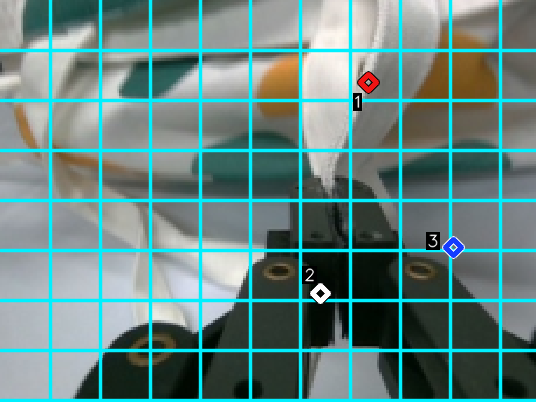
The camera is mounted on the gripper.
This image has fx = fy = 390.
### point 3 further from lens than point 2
Yes.

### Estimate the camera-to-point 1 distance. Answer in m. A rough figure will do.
Roughly 0.09 metres.

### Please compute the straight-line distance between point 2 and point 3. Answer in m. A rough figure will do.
Roughly 0.13 metres.

